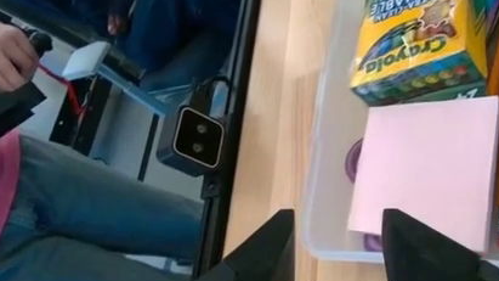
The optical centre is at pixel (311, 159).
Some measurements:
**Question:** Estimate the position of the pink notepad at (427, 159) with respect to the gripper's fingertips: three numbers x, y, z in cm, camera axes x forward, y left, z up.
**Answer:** (10.0, -5.4, 1.7)

